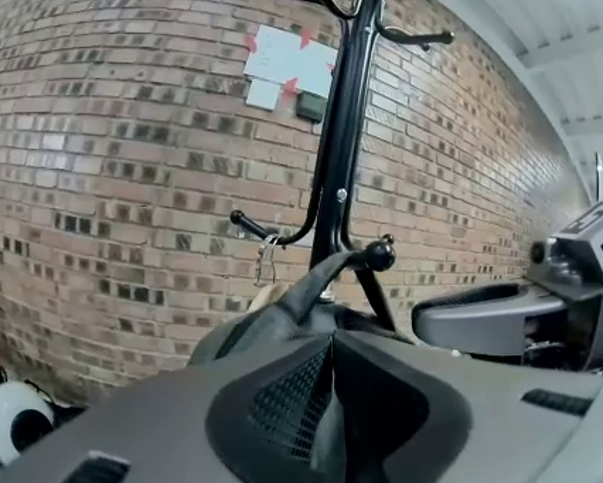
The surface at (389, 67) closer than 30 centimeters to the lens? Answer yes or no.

No.

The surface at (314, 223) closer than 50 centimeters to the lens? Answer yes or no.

Yes.

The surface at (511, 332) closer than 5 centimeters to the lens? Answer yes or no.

No.

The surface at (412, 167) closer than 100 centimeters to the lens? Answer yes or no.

Yes.

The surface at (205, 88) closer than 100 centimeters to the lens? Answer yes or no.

Yes.

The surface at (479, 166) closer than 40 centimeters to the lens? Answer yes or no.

No.

